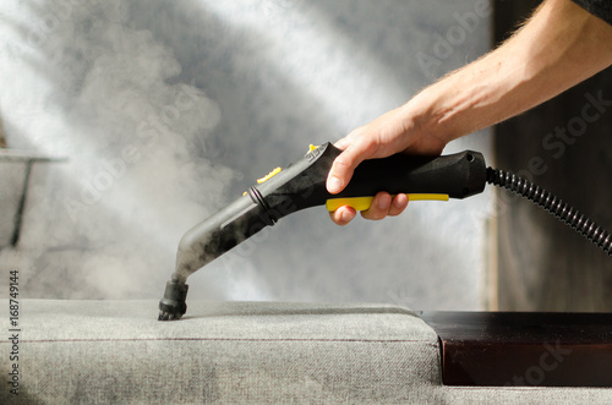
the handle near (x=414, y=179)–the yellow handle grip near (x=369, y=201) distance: 4.1 cm
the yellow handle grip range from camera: 66.7 cm
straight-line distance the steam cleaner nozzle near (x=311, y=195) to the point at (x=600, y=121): 32.2 cm
